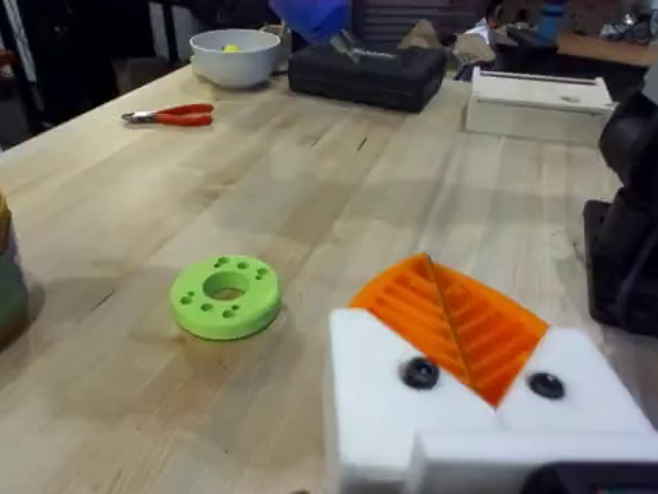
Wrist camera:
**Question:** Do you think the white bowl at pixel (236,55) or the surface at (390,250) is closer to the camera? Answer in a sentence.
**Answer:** Out of the white bowl at pixel (236,55) and the surface at (390,250), closest to the camera is the surface at (390,250).

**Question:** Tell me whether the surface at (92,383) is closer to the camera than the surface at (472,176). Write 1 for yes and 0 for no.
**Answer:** 1

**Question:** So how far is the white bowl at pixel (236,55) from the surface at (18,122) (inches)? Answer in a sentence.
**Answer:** Between the white bowl at pixel (236,55) and the surface at (18,122), the distance is 100.4 inches.

